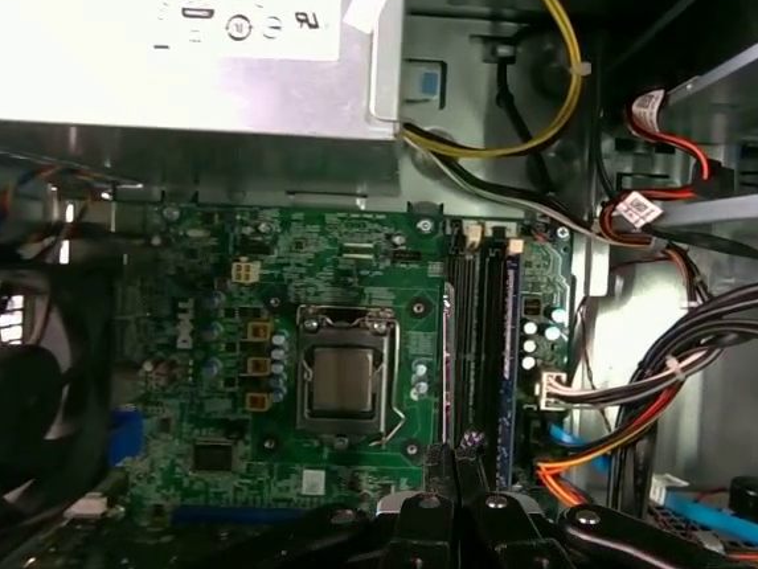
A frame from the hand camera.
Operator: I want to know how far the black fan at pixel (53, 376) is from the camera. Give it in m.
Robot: 0.187
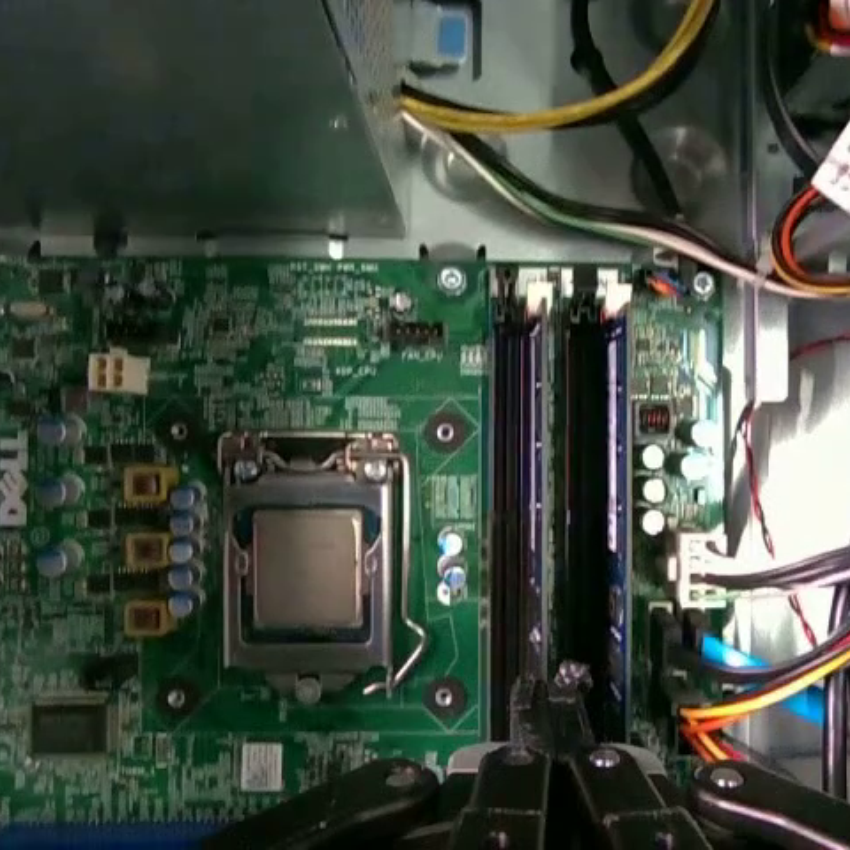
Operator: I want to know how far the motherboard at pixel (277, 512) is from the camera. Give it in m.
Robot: 0.193
